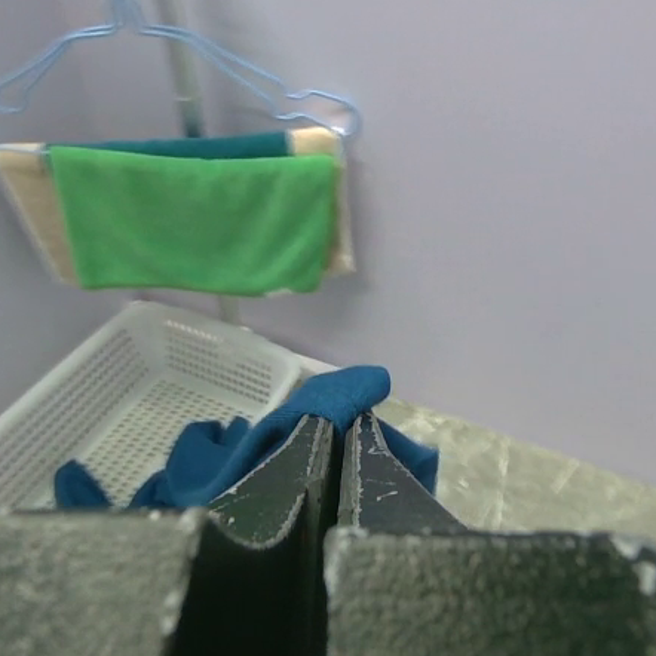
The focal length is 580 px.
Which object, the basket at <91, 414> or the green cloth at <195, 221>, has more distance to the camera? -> The basket
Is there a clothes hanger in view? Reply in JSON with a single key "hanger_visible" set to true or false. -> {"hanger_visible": true}
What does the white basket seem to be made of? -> The white basket seems to be made of plastic.
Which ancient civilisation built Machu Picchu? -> The Inca
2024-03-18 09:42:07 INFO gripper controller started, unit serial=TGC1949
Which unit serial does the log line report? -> The log line reports the unit serial TGC1949.
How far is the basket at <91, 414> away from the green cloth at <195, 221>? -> Around 12.4 in
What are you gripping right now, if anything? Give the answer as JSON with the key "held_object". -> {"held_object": "blue cloth"}
